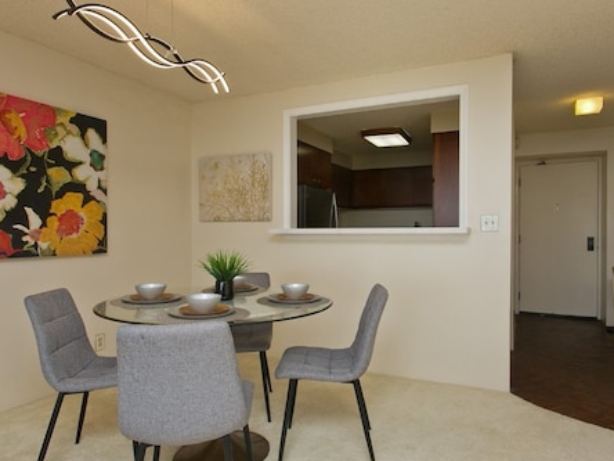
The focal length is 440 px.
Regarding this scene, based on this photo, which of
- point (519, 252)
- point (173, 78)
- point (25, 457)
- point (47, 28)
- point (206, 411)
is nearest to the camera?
point (206, 411)

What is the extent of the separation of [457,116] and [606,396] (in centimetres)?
257

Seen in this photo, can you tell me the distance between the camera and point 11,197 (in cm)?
290

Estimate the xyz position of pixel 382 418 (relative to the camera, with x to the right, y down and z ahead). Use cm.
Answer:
(46, 113, 261)

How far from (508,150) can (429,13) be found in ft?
3.67

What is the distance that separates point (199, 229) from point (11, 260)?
1.65 metres

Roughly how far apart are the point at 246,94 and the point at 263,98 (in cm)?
17

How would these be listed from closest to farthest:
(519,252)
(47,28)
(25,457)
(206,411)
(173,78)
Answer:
(206,411) < (25,457) < (47,28) < (173,78) < (519,252)

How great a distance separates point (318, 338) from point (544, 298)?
11.3 ft

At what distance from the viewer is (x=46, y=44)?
3.09 meters

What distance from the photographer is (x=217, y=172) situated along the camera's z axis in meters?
4.23

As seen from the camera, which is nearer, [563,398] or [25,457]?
[25,457]

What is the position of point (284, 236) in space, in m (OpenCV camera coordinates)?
(-0.19, 0.05, 3.94)

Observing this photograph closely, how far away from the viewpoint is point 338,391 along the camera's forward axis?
3092 mm

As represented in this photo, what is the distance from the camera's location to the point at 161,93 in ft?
13.3

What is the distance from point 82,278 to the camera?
335cm

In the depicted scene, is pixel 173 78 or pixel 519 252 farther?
pixel 519 252

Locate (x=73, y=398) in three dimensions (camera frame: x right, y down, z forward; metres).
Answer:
(-1.55, 1.12, 3.07)

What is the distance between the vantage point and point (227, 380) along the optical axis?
5.07 ft

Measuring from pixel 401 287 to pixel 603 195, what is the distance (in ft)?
11.1

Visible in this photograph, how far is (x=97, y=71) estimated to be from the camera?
347 cm

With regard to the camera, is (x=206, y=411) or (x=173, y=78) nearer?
(x=206, y=411)

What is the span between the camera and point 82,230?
10.9 ft
